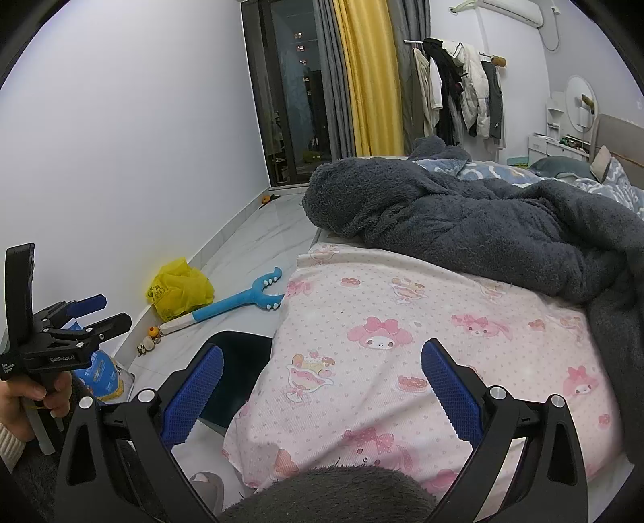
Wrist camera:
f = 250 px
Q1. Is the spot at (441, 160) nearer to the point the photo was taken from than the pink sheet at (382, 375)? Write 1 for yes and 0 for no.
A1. 0

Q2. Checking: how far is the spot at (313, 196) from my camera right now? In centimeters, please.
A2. 43.3 centimeters

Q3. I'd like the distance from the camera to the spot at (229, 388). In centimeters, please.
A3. 58.4 centimeters

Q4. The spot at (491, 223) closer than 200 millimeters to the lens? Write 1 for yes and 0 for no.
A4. 0

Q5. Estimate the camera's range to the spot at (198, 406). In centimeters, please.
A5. 7.7 centimeters

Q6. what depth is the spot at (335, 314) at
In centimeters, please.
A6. 30.7 centimeters

